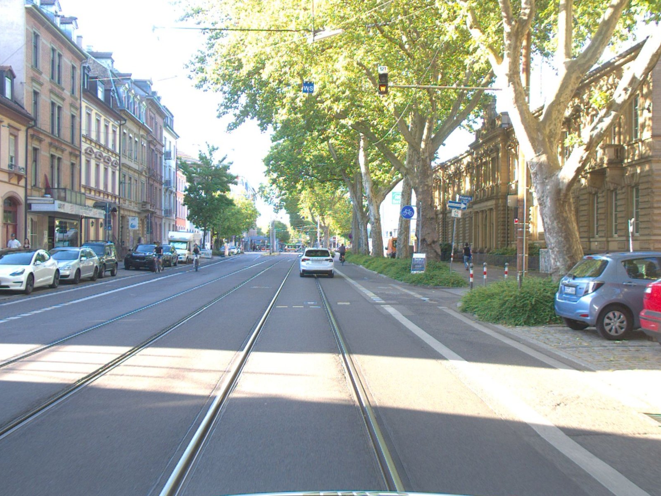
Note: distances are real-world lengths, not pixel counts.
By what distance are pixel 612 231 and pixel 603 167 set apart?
347cm

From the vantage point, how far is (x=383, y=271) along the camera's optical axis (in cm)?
3624

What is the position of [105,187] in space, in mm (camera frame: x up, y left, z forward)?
(4833, 18923, 55783)

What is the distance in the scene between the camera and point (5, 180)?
35635mm

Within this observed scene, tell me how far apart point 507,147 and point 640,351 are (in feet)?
144

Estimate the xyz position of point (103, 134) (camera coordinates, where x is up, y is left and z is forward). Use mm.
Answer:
(8854, 18656, 54585)

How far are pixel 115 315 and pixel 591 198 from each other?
30.0 metres

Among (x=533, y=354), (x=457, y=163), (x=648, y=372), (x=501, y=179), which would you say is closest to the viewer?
(x=648, y=372)

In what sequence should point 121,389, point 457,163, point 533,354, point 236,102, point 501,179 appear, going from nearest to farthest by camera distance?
point 121,389, point 533,354, point 236,102, point 501,179, point 457,163

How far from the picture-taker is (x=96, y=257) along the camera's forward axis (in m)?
30.1

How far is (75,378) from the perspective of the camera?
7.58m

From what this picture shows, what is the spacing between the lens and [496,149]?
53.6 metres

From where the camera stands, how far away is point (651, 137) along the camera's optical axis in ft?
100

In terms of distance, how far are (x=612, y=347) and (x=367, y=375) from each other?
5.03 m

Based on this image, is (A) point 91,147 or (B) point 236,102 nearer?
(B) point 236,102

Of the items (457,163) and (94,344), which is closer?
(94,344)

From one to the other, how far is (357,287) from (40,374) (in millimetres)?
17646

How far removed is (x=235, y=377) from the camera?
7.71 metres

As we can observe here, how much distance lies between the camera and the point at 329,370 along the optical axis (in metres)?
8.17

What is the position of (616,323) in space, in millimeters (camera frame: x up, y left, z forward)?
(-1268, -5063, 11907)

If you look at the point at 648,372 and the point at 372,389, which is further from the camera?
the point at 648,372

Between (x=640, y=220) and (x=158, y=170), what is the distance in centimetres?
5775

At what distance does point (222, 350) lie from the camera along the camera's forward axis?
9714mm
